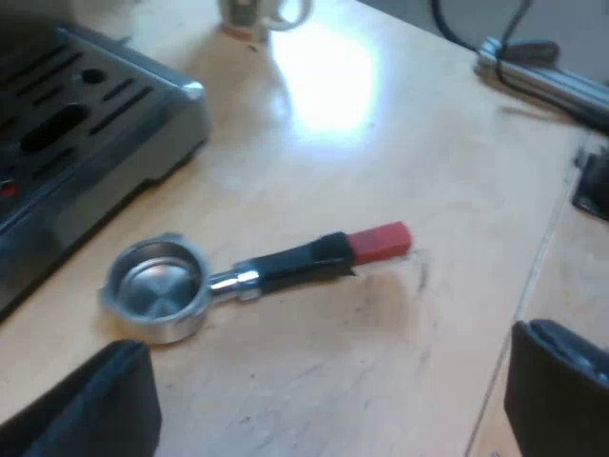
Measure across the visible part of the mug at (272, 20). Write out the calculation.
Real span ≈ 8.5 cm
Endpoints: (223, 20), (304, 20)
Span in the image = 304 - 223 = 81 px
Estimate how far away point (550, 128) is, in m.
0.561
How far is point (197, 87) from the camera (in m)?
0.423
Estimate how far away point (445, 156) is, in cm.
51.0
